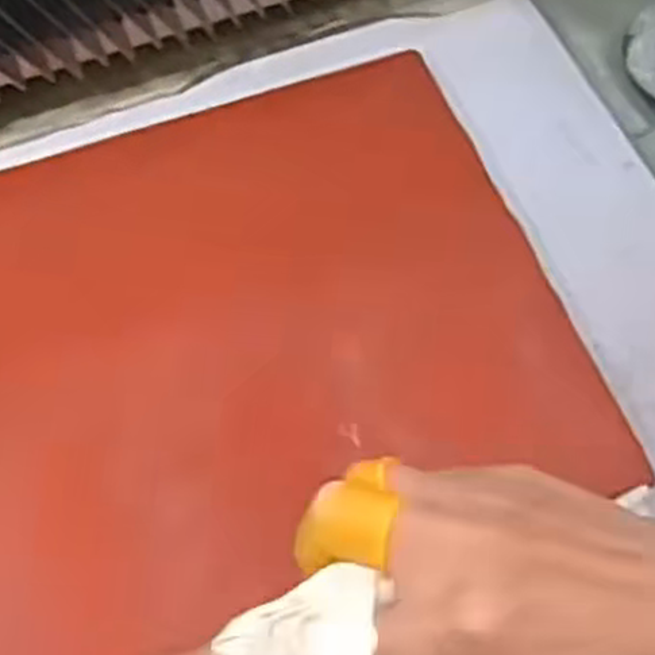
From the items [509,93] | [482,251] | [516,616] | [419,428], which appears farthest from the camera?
[509,93]

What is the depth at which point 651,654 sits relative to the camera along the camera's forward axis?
0.259m

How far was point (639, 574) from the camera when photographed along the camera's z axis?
10.29 inches

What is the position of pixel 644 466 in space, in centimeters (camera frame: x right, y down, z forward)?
(13.4, 5.9, 41.3)

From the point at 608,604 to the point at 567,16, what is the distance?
39.6cm

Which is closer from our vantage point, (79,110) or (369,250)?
(369,250)

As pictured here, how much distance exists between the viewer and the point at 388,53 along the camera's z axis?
1.779ft

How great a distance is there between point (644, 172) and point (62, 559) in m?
0.331

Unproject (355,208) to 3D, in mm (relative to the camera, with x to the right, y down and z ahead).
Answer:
(14, -59, 489)

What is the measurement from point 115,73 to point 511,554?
1.267ft

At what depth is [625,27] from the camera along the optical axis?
0.554 metres

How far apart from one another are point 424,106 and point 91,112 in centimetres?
17.9

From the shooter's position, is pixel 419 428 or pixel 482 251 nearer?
pixel 419 428

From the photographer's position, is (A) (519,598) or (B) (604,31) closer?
(A) (519,598)

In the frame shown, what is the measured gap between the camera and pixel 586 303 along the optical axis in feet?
1.531

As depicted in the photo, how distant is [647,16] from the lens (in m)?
0.556

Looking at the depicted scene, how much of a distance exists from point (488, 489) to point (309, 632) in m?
0.064

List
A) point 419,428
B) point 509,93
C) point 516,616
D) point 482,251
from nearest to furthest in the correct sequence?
1. point 516,616
2. point 419,428
3. point 482,251
4. point 509,93

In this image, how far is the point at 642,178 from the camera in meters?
0.498

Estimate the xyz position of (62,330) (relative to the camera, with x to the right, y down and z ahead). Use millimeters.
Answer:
(-120, 1, 463)

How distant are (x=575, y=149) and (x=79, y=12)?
26.1cm

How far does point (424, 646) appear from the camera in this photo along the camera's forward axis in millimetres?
257

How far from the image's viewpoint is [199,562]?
39.7 cm
